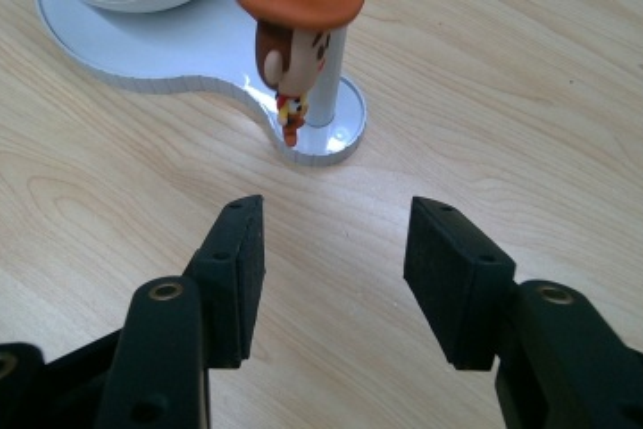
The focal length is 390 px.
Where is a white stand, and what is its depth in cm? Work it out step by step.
Position in the image: (181, 49)
Edge pixels: (46, 25), (365, 107)
Size in pixels = sqrt((365 - 46)**2 + (107 - 25)**2) = 329 px
Actual size ~ 20.6 cm
Depth = focal length * actual size / size in pixels = 390 * 20.6 / 329 = 24.4 cm
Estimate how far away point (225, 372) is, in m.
0.201
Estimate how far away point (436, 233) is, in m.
0.089
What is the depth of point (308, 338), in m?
0.207
